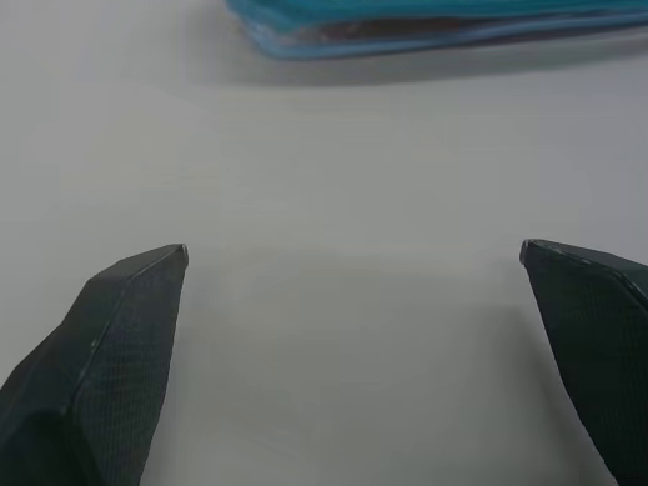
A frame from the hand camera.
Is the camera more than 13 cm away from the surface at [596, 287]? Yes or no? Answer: no
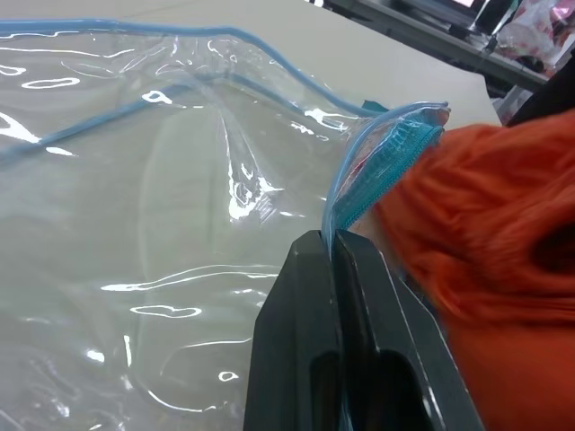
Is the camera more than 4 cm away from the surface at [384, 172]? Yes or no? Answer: yes
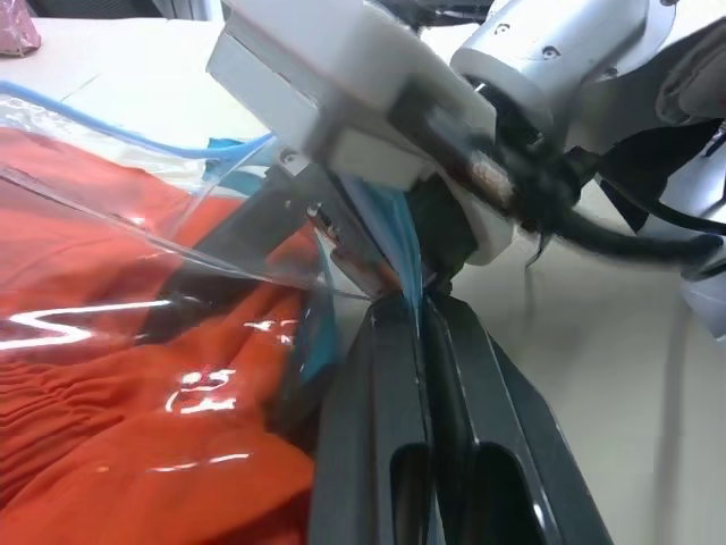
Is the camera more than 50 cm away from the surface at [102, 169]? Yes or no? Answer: no
